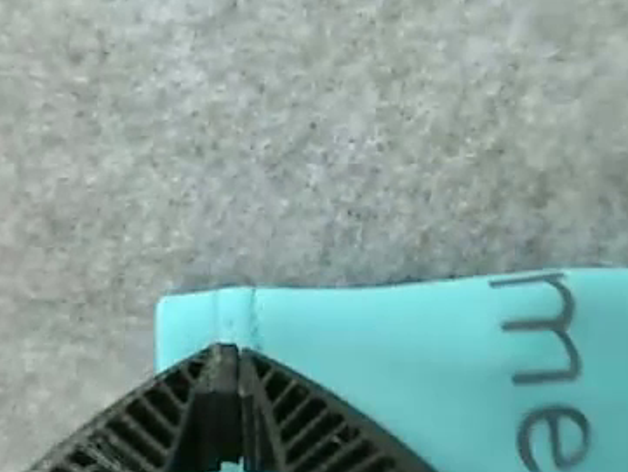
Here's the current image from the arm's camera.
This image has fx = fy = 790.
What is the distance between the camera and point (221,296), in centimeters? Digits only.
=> 14.7
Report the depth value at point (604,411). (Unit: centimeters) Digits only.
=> 13.8
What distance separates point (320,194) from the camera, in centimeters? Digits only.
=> 14.6
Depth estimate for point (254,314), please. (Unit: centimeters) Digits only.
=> 14.4
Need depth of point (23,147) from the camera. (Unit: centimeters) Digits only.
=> 15.1
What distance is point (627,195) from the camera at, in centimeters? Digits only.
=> 14.1
